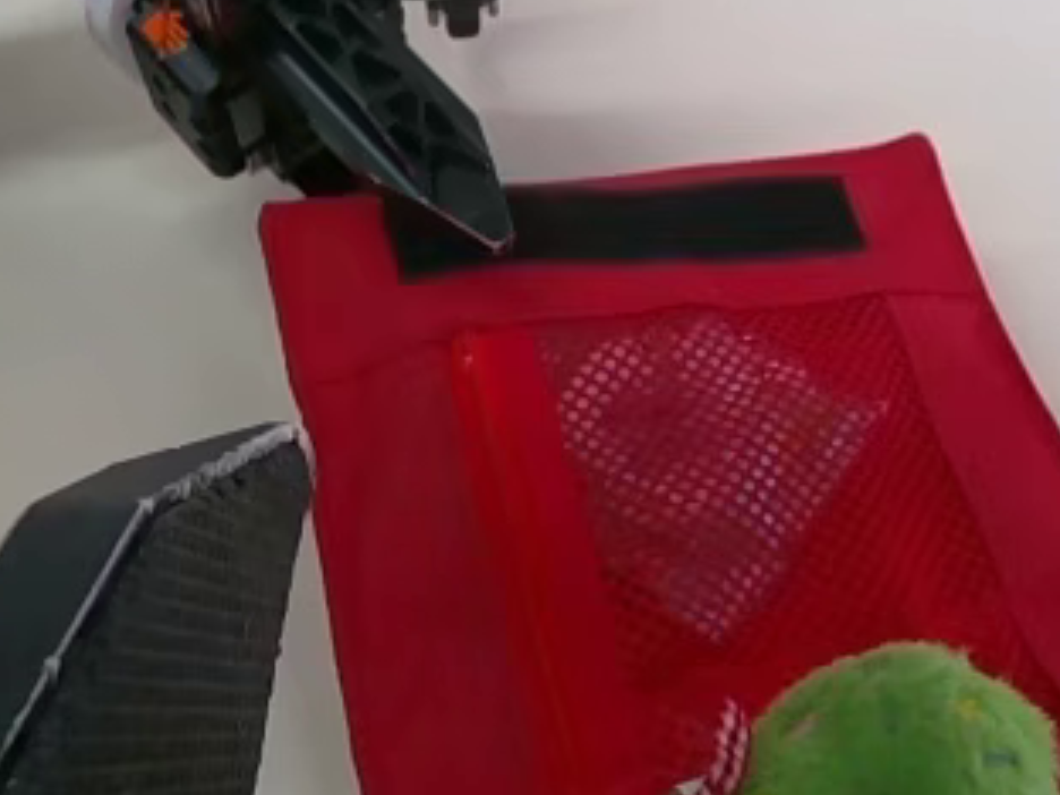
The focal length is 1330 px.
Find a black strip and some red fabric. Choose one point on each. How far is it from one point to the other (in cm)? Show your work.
Black strip: pixel (738, 222), depth ≈ 36.1 cm
Red fabric: pixel (626, 494), depth ≈ 29.5 cm
Offset across the image ≈ 7.6 cm
Depth offset = 36.1 − 29.5 = 6.6 cm
Straight-line distance = √(offset across the image² + depth offset²) = √(7.6² + 6.6²) = 10.1 cm
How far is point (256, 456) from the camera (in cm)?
9.1
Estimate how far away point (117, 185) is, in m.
0.363
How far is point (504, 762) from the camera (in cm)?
25.3
